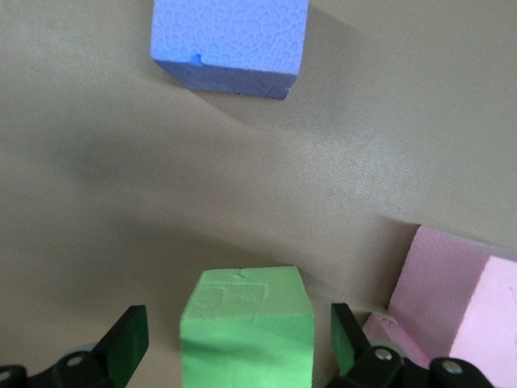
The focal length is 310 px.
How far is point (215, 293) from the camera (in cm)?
16.3
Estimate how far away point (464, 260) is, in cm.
15.3
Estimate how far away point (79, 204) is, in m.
0.186
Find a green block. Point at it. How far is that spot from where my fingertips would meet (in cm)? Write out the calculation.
Where the fingertips would meet: pixel (239, 309), depth ≈ 16.4 cm
Green block: pixel (246, 329), depth ≈ 13.9 cm
Forward = object depth - fingertip depth = 13.9 - 16.4 = -2.5 cm
Right of the fingertips ≈ 0.5 cm
Down from the fingertips ≈ 0.0 cm
Distance = sqrt(forward^2 + right^2 + down^2) = sqrt((-2.5)^2 + 0.5^2 + 0.0^2) = 2.5 cm
